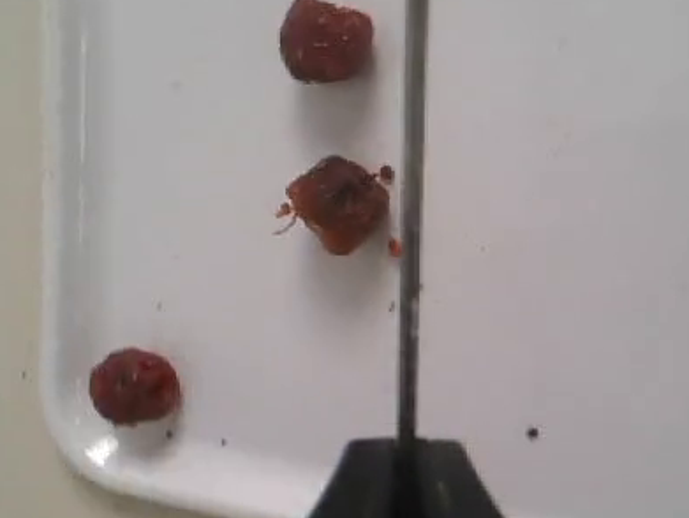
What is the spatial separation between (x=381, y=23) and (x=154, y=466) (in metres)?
0.158

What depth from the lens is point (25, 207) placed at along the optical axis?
29.4 centimetres

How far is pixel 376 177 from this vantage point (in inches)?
9.62

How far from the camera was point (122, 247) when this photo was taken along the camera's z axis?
282 mm

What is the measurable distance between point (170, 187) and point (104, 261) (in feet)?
0.115

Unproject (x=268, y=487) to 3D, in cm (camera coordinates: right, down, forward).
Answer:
(-2.4, 7.2, 27.3)

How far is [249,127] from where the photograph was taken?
0.848 feet

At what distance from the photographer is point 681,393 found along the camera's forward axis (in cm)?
22.7

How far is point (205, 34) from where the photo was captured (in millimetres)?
258

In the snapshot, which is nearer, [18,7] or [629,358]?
[629,358]

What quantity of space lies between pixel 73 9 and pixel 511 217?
0.479 feet

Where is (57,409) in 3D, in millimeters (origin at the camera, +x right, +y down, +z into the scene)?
(-93, 49, 291)

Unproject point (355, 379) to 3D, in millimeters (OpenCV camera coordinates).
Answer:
(3, 36, 260)

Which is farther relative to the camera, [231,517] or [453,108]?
[231,517]

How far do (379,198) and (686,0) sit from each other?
0.091 m

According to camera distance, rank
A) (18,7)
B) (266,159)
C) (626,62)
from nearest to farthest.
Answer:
(626,62) < (266,159) < (18,7)

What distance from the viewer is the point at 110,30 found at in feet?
0.886

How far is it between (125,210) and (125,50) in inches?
1.92

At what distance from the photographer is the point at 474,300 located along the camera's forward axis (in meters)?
0.242

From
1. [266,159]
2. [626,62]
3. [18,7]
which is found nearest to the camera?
[626,62]

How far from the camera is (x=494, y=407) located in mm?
246

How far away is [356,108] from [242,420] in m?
0.105

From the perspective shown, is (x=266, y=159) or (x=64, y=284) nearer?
(x=266, y=159)
